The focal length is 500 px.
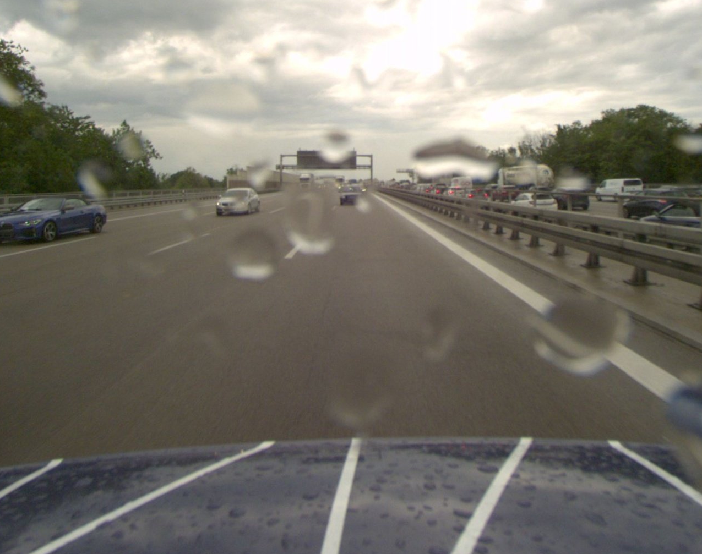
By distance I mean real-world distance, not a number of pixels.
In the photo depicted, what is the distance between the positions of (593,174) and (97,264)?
72.1 metres

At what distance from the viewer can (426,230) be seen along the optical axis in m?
16.5

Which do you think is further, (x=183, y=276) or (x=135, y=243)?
(x=135, y=243)

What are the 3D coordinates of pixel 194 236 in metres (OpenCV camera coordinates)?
(-5.24, -1.41, 16.90)

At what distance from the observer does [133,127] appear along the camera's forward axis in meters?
46.8

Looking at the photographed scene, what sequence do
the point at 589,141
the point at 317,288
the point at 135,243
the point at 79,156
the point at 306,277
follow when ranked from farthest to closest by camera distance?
the point at 589,141, the point at 79,156, the point at 135,243, the point at 306,277, the point at 317,288

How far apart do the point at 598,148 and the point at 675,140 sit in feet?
47.9

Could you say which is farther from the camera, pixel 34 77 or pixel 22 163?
pixel 34 77

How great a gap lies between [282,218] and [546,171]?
142 feet

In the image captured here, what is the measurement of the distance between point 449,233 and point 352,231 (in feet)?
11.0

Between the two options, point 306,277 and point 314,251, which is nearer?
point 306,277

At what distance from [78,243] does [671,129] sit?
7796 cm

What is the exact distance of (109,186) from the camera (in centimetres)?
4165

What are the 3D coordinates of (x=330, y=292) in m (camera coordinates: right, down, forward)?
(-0.30, 0.20, 7.72)

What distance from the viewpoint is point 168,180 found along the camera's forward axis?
182 ft

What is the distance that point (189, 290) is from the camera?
330 inches

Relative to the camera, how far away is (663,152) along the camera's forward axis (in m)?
66.8

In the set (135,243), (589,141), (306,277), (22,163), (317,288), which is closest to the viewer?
(317,288)

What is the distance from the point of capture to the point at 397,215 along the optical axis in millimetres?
23154

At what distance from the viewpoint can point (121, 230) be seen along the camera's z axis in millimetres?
20180

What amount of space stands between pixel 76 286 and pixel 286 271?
3669 millimetres

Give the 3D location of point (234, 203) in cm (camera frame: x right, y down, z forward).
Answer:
(-625, -397, 2672)

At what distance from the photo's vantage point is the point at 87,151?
4108cm
